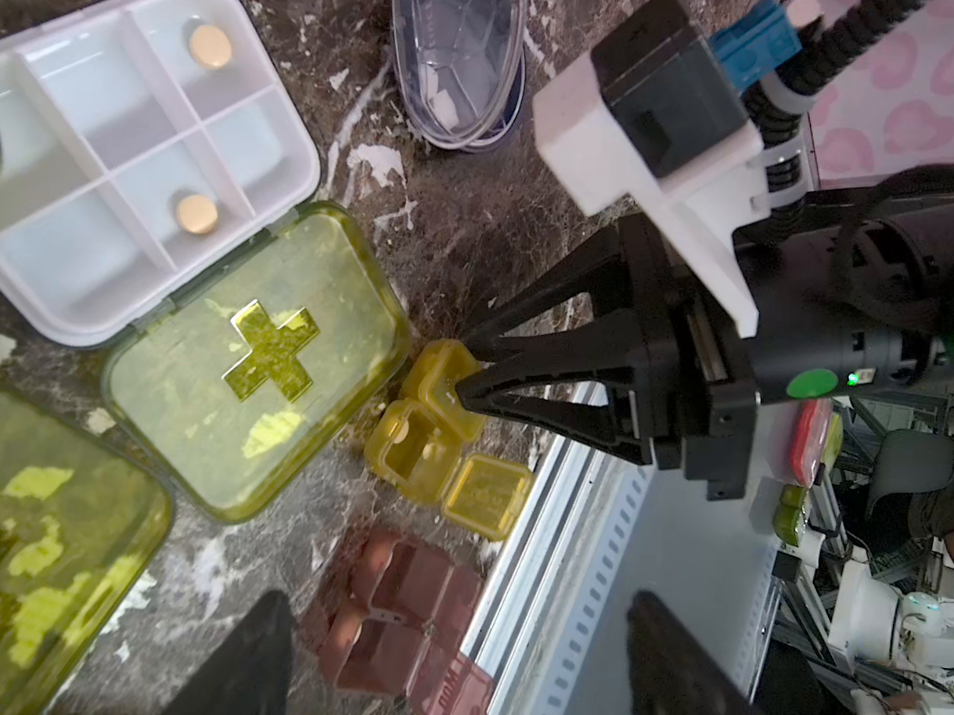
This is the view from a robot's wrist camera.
Question: Seen through the back of a slide of this image, which side holds the white tray seen at <128, 128>, right or left?
a. right b. left
Answer: a. right

Question: Which vertical line of a 3x3 composition grid lies closer to the white tray seen at <128, 128>: left or right?
a. right b. left
Answer: b. left

